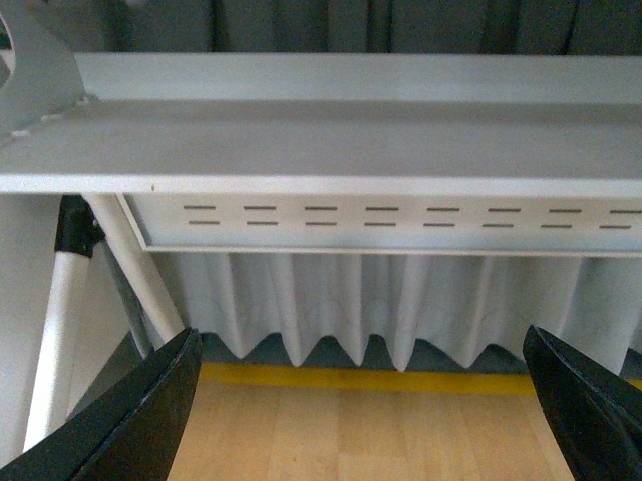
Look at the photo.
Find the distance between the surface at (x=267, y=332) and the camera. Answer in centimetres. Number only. 79.1
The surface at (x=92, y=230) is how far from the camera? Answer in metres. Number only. 0.542
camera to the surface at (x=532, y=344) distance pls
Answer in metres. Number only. 0.095
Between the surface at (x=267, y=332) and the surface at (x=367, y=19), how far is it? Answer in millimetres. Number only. 565
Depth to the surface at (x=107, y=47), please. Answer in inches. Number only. 21.4
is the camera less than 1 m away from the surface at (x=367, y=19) Yes
